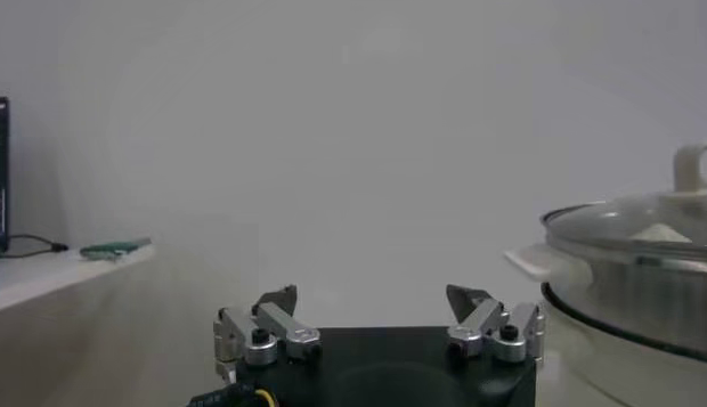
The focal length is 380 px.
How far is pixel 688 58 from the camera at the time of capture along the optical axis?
0.596 m

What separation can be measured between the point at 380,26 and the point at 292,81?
170 mm

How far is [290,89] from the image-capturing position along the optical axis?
0.635m

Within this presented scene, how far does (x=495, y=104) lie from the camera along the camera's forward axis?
612 millimetres

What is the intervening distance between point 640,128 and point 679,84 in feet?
0.287

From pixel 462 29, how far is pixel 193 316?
0.672 meters

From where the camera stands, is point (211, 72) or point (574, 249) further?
point (211, 72)

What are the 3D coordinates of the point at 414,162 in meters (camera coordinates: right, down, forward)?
(0.101, -0.068, 0.630)

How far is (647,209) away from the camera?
43.8 cm

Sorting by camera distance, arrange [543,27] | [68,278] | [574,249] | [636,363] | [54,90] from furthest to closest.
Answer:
[54,90], [543,27], [68,278], [574,249], [636,363]

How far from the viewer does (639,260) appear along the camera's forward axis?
25.4cm

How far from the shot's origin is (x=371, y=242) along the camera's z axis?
0.643 meters

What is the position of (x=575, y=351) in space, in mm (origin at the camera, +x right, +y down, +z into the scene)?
(179, 119, 301)

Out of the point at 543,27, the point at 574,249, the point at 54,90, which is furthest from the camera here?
the point at 54,90

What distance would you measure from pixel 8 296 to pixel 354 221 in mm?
443

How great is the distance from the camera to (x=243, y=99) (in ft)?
2.105

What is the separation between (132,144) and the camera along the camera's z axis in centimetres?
65.8

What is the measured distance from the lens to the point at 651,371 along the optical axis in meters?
0.254

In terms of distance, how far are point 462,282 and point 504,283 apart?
0.230ft

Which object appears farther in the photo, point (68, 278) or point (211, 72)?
point (211, 72)

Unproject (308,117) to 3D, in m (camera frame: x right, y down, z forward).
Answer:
(-0.076, -0.144, 0.636)

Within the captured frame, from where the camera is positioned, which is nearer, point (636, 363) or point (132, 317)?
point (636, 363)

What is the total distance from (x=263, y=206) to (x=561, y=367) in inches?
19.03
